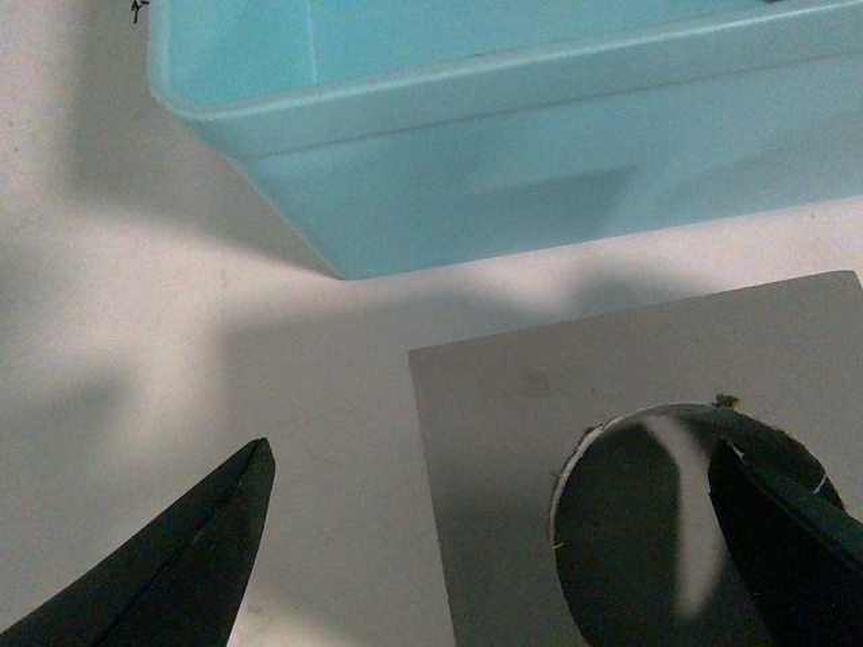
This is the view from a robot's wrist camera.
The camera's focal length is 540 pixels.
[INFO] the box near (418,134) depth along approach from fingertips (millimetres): 38
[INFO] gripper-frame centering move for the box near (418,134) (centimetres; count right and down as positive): [-1.1, -4.9]
